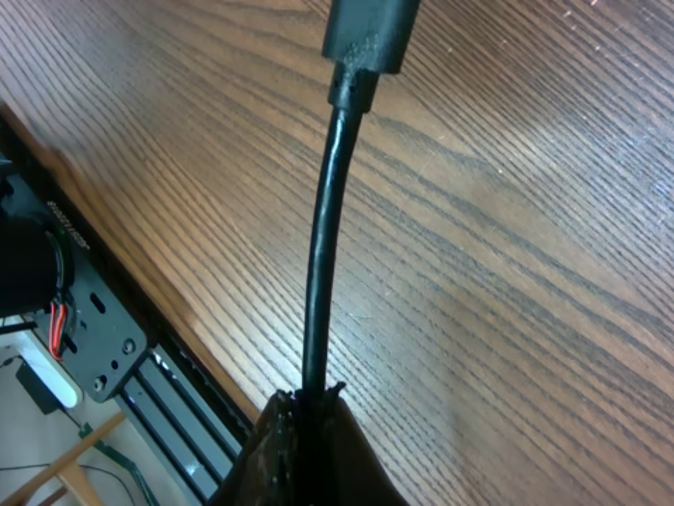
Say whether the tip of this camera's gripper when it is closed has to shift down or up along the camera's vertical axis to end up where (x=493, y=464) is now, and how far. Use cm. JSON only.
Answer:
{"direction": "down", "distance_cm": 7.2}

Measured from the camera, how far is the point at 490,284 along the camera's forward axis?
0.740ft

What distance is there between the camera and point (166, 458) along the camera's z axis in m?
0.289

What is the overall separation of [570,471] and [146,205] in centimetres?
28.4

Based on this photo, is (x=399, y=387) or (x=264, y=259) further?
(x=264, y=259)

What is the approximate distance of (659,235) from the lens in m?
0.199

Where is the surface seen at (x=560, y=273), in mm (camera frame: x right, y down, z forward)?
(103, 9, 214)

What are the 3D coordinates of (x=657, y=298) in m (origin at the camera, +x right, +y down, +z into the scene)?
(0.139, 0.020, 0.202)

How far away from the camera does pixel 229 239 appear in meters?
0.276

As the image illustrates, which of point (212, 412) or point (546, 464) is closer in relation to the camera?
point (546, 464)

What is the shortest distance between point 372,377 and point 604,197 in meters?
0.143

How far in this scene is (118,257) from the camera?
31.0 centimetres

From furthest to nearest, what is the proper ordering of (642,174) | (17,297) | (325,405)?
1. (17,297)
2. (642,174)
3. (325,405)

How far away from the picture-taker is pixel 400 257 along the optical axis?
24.0 cm

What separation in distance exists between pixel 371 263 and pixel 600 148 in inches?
4.65

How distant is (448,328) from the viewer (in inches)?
9.23

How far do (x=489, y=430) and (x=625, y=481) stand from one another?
0.061 metres

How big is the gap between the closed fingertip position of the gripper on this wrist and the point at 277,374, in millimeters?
185

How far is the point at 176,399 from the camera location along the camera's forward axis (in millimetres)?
281

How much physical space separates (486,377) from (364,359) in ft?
0.209

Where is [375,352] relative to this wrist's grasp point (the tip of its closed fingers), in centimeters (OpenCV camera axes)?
(2.5, 1.9, 15.5)

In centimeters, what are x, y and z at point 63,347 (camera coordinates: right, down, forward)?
(-18.5, 6.4, 29.9)

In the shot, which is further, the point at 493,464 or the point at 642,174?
the point at 493,464

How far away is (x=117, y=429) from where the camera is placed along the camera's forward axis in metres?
1.434

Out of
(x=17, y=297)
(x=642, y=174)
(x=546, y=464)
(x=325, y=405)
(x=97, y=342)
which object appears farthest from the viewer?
(x=97, y=342)

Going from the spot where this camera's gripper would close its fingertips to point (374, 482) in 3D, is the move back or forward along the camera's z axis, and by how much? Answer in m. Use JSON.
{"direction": "back", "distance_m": 0.035}
